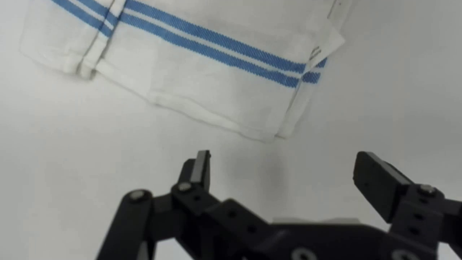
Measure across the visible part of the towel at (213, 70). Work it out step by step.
Physical span ≈ 26.6 cm
Edge pixels: (57, 70), (321, 70)
Span in the image = 321 − 57 = 264 px
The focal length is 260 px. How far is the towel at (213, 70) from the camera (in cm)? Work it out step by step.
Distance from the camera = focal length × physical span / span in the image = 260 × 26.6 / 264 = 26.2 cm
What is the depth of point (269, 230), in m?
0.085
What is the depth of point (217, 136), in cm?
28.0
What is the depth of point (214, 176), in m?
0.295
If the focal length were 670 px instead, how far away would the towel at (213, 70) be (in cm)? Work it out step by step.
Distance from the camera = focal length × physical span / span in the image = 670 × 26.6 / 264 = 67.5 cm
